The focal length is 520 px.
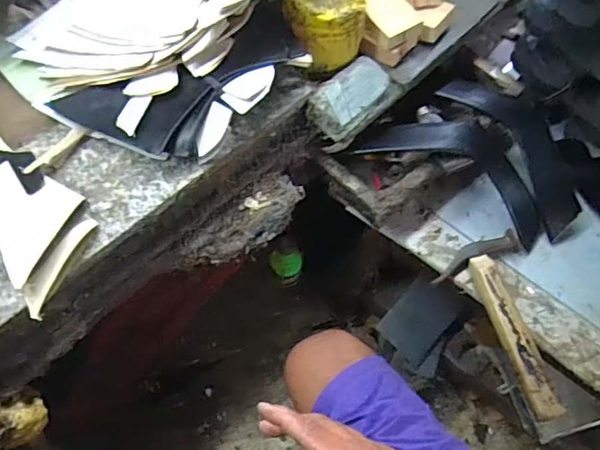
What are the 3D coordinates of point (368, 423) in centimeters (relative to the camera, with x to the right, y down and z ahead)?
(7.7, 22.4, 58.2)

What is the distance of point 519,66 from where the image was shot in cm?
78.6

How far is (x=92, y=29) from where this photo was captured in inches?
21.73

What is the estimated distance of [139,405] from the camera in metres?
1.02

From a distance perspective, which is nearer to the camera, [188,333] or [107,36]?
[107,36]

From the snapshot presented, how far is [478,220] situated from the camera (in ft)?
2.40

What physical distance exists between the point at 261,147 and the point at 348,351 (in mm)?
279

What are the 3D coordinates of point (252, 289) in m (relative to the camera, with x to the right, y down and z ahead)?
(-0.105, 0.143, 1.136)

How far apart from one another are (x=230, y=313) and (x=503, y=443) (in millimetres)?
612

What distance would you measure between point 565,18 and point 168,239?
22.19 inches

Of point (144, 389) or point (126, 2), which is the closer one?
point (126, 2)

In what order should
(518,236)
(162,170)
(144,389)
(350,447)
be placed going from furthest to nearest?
(144,389) → (518,236) → (162,170) → (350,447)

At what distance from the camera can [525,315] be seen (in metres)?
0.67

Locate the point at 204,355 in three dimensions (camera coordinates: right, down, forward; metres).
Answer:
(-0.200, 0.274, 1.085)

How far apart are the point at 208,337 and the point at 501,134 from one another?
27.96 inches

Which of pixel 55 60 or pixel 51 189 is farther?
pixel 55 60

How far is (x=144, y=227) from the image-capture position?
1.760 feet

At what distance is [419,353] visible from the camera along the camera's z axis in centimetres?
93.1

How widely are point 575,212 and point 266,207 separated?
427 mm

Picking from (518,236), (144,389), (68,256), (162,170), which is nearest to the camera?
(68,256)

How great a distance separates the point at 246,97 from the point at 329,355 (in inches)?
13.34

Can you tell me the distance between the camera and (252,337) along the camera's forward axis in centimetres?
111.6

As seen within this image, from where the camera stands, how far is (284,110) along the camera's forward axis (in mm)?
584
